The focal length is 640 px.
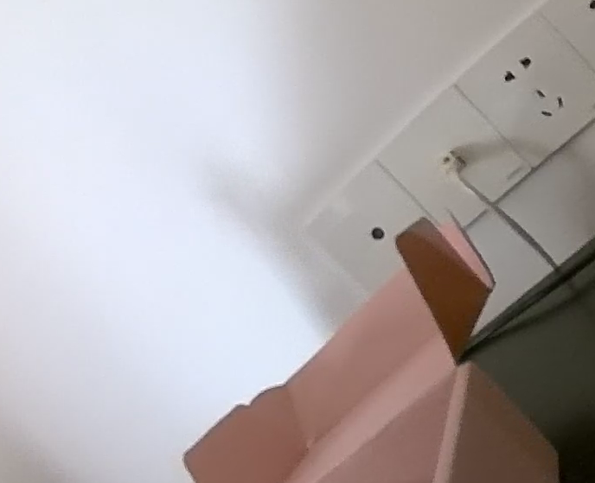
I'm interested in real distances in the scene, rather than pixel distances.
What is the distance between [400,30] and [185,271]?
0.288 m

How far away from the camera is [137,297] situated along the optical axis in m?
0.628

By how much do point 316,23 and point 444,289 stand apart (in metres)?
0.300

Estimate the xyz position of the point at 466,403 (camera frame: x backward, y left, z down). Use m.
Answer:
(-0.207, -0.057, 0.054)

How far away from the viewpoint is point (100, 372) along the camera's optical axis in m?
0.675

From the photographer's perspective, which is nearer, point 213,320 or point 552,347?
point 552,347

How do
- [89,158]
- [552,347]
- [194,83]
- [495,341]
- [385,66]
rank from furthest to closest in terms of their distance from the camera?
[89,158] > [194,83] > [385,66] > [495,341] > [552,347]

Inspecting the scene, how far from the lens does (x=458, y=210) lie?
0.485 meters

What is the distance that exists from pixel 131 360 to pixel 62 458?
0.210m

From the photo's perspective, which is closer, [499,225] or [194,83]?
[499,225]

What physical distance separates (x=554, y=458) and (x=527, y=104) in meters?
0.295

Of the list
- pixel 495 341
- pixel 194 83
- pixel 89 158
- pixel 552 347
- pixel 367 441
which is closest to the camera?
pixel 367 441

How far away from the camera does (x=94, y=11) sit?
56.1 cm

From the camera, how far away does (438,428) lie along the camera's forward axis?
0.247 meters

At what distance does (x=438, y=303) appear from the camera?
0.260 m

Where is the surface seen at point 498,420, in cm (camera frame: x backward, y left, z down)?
(-21.6, -7.2, 6.4)

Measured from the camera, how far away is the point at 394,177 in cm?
49.9

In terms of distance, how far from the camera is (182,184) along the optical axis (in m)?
0.575

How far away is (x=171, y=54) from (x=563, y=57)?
0.322 meters

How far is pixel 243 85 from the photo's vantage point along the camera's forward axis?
53.0 centimetres

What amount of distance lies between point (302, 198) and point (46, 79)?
0.299 meters

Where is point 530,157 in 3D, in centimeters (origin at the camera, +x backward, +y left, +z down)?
(-45.3, -16.8, -6.7)

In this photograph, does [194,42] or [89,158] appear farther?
[89,158]
